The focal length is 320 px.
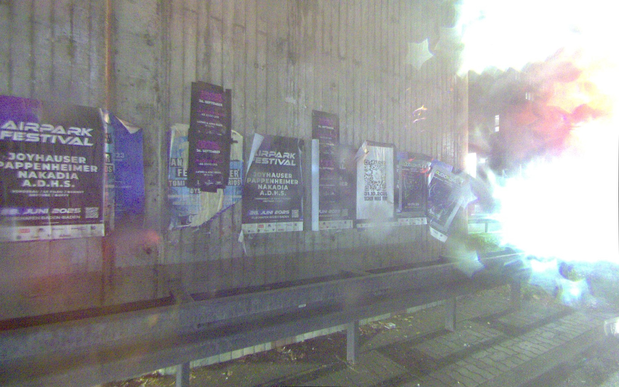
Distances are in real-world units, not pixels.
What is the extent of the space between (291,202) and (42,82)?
6.34 ft

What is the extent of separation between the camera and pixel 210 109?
2531 mm

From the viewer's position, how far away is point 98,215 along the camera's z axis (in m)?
2.14

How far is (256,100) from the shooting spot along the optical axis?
9.05 ft

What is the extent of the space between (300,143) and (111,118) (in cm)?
152

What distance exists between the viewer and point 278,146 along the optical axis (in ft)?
9.38

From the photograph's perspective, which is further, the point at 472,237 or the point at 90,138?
the point at 472,237

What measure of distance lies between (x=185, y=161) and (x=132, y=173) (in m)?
0.37

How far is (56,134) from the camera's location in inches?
79.1

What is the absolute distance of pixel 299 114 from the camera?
298 centimetres

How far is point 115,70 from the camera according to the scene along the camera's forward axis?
7.34ft

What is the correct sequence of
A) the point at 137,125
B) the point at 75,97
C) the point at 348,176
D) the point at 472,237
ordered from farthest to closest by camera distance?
1. the point at 472,237
2. the point at 348,176
3. the point at 137,125
4. the point at 75,97

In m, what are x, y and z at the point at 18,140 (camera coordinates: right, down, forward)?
(-1.79, -0.33, 1.93)

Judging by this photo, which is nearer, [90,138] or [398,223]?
[90,138]

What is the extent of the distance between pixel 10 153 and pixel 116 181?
0.57 m

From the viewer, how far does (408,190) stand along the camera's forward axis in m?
3.80

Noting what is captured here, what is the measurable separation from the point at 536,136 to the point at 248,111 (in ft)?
184

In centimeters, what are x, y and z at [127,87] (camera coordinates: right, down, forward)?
(-131, -75, 227)

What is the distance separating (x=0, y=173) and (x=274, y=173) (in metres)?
1.80

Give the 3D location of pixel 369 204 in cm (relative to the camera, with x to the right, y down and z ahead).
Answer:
(63, 9, 348)

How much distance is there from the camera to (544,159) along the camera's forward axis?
4840 cm

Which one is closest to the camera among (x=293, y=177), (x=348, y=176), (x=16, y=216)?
(x=16, y=216)
